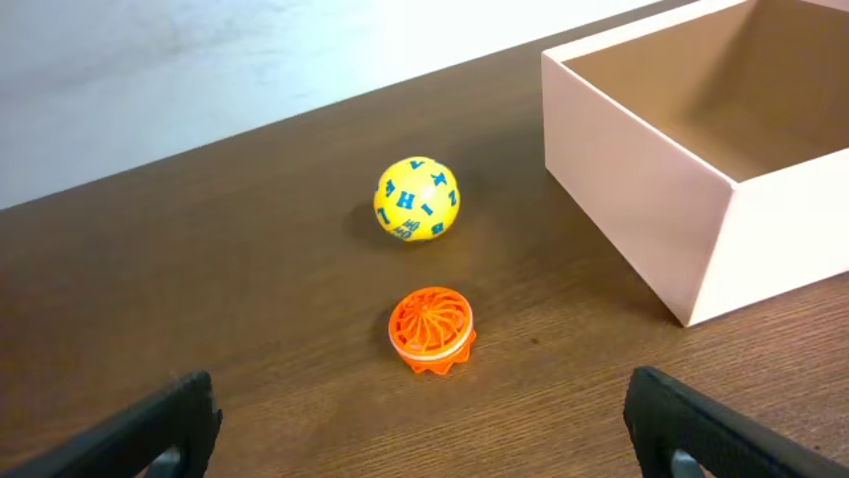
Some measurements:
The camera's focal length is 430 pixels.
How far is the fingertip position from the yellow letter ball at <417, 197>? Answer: roughly 21.7 cm
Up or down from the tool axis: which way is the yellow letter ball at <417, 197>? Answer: Down.
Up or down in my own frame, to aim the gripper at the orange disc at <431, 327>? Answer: Down.
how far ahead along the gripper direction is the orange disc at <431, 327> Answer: 13.5 cm.
